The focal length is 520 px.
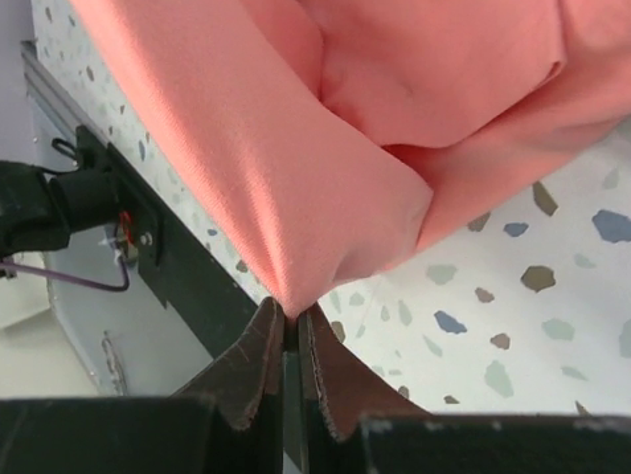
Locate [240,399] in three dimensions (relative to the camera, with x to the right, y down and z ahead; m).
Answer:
(-0.011, 0.024, 0.075)

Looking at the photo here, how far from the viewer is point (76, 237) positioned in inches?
30.46

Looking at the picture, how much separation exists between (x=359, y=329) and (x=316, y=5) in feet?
0.635

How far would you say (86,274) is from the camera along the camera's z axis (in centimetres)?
79.4

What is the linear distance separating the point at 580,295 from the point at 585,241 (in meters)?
0.025

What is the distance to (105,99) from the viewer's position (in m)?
0.542

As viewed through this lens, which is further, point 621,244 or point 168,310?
point 168,310

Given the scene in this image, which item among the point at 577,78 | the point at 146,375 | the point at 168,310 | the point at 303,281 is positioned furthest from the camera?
the point at 146,375

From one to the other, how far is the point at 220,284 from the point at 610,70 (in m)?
0.348

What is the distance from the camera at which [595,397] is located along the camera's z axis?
9.08 inches

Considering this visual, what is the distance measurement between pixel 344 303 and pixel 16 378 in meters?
2.992

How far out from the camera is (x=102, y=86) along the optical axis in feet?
1.765

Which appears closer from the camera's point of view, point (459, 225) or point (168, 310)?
point (459, 225)

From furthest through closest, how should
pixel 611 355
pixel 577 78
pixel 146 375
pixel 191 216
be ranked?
pixel 146 375 > pixel 191 216 > pixel 611 355 > pixel 577 78

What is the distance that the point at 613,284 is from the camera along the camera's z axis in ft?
0.694

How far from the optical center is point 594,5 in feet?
0.591

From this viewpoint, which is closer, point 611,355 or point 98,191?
point 611,355

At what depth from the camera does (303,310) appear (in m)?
0.128

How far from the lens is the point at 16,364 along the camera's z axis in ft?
9.120

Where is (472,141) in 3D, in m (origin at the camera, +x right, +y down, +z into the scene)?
(0.065, -0.040, 0.218)

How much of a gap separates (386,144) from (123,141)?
384 mm

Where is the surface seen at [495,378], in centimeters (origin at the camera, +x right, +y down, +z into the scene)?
(9.2, 7.2, 26.9)

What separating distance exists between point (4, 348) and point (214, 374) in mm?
3268
